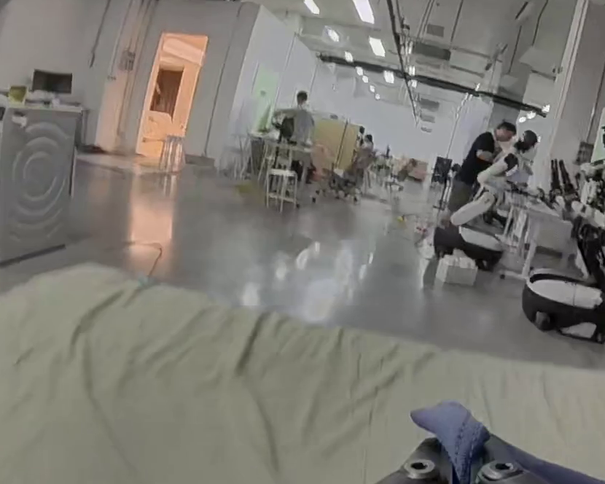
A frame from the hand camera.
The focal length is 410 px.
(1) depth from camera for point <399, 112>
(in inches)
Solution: 275.9 in or so.
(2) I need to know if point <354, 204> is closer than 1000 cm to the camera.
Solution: yes
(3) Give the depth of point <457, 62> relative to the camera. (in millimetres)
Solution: Around 7060 mm.
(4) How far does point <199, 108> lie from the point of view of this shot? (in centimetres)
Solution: It's about 704.1 cm away.
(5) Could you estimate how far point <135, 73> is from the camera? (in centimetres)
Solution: 713.4 cm from the camera.
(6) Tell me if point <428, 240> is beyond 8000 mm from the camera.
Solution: no
